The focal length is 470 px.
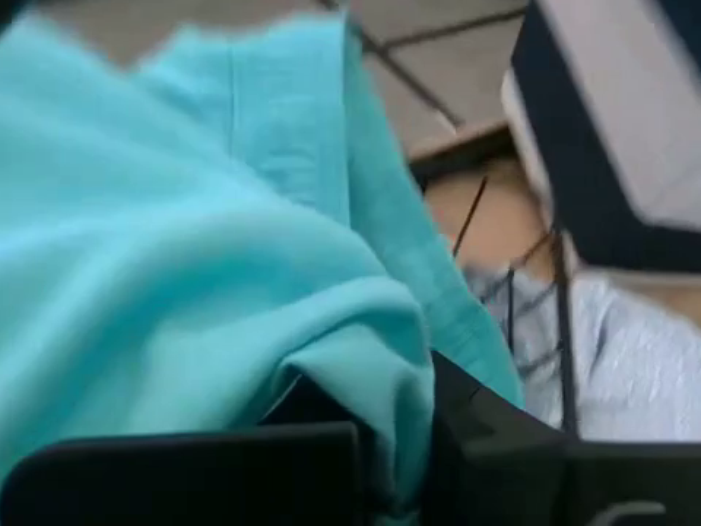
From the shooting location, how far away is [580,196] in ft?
1.035

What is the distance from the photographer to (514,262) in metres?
0.351

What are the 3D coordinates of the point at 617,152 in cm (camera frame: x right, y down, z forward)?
(15.6, -6.4, 27.8)

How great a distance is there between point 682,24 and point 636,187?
8.2 centimetres

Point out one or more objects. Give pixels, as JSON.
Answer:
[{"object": "turquoise cloth", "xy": [376, 417]}]

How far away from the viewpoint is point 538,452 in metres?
0.041

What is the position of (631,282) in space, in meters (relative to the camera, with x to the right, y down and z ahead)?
(0.204, 0.014, 0.344)

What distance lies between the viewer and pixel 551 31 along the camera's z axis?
34.4 cm

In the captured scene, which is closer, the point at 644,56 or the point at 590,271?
the point at 644,56

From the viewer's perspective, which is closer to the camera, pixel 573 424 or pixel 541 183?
pixel 573 424

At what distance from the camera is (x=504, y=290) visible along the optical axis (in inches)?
11.60

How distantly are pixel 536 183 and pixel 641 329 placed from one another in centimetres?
15.6

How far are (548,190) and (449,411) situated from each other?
0.324 m

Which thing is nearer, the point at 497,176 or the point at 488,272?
the point at 488,272

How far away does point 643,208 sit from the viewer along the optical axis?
0.865ft

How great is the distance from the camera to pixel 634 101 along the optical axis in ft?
0.854

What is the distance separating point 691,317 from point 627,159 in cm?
14.7

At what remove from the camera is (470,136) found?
0.398 meters
